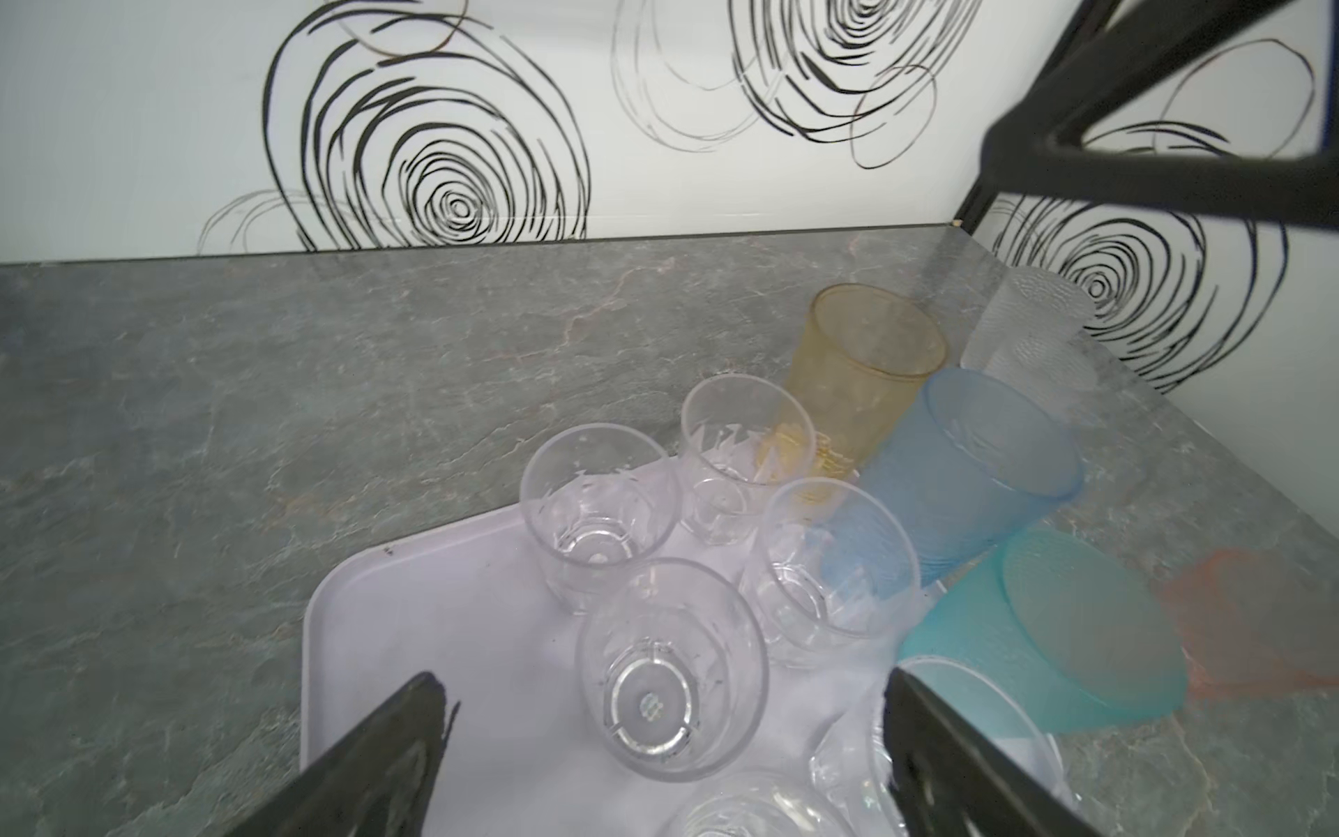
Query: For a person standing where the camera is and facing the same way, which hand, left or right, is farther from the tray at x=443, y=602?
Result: Right.
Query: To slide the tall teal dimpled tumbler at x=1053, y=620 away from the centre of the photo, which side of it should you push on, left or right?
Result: Left.
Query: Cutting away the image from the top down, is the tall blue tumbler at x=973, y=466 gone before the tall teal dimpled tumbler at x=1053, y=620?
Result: Yes.
